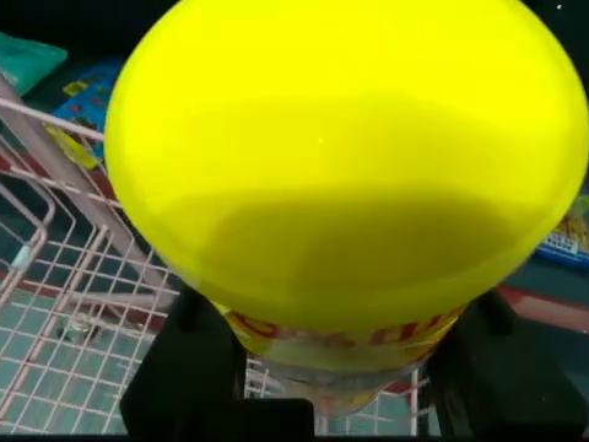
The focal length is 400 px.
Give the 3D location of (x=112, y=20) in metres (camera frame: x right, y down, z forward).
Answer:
(-0.299, -0.330, 0.664)

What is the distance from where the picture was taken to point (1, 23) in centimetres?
70.7

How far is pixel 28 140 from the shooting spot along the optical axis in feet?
1.157

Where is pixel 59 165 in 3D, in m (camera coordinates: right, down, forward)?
(-0.221, -0.052, 0.379)

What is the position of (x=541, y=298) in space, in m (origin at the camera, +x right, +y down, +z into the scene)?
(0.330, 0.104, 0.523)

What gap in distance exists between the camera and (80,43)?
2.301 feet

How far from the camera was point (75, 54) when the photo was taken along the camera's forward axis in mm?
691

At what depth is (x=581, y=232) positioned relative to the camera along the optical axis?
1.830ft

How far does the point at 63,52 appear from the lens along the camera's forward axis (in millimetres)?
656

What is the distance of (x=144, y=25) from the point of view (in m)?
0.658

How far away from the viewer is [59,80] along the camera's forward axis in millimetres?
648

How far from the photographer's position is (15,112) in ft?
1.077
